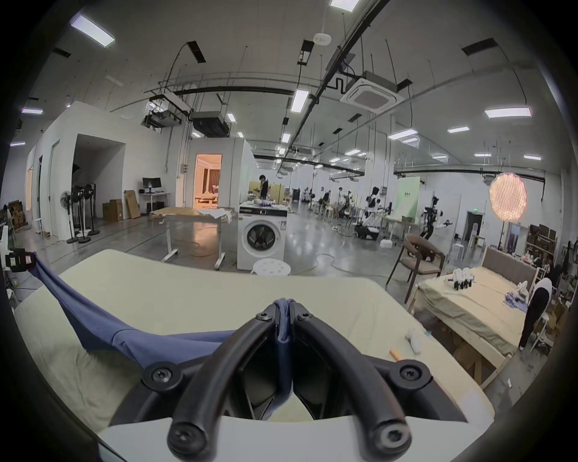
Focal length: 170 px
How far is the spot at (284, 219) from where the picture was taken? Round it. 2.06m.
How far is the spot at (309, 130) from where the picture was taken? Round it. 8.32m.
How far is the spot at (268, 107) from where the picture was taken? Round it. 6.83m.
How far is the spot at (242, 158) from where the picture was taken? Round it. 6.35m.
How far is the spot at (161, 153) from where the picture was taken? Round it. 4.96m.
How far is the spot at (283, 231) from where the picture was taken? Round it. 2.10m.
